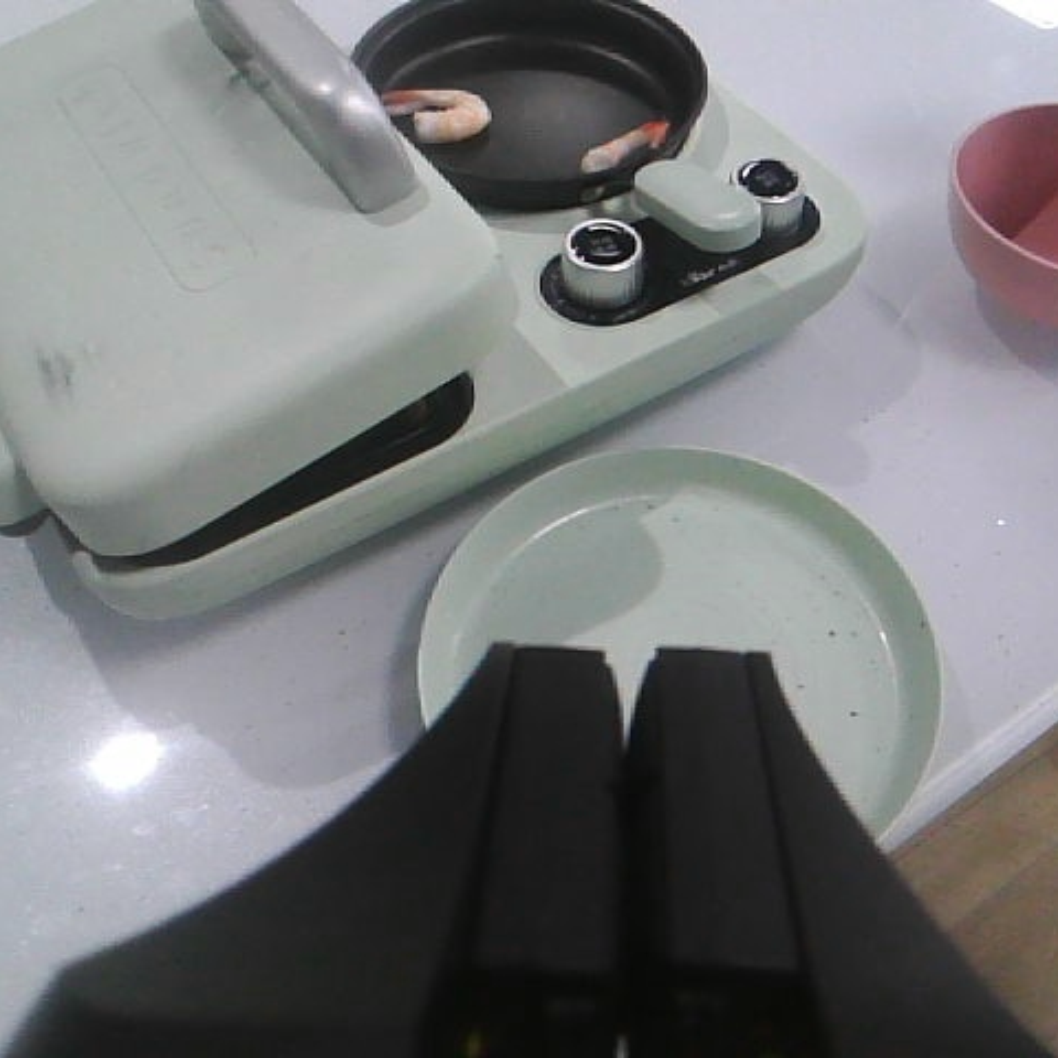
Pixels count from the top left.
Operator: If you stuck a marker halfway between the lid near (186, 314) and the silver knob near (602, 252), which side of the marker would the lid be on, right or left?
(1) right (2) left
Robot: (2)
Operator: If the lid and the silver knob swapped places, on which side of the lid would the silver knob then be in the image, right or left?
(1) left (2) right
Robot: (1)
